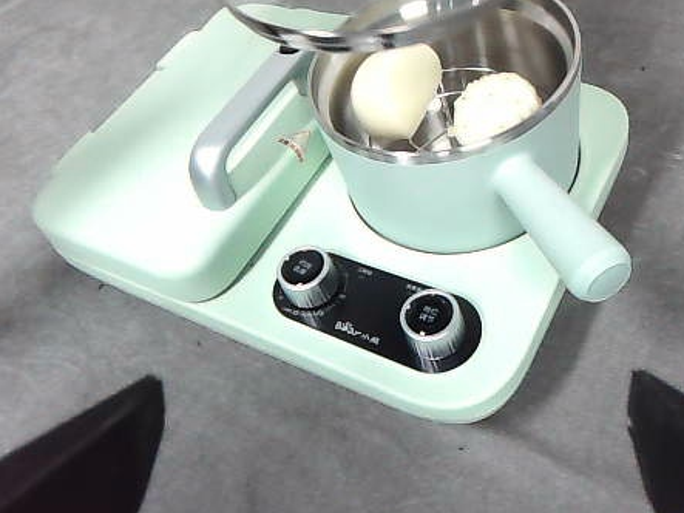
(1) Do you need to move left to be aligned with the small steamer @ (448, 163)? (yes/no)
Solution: No
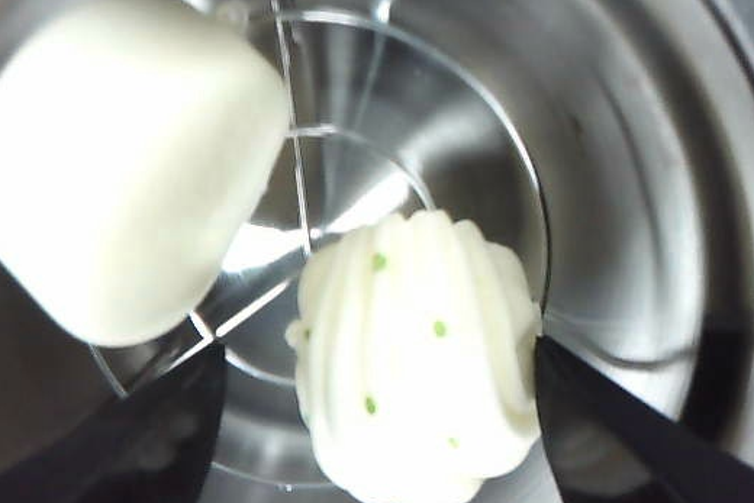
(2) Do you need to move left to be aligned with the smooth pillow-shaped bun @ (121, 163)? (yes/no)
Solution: Yes
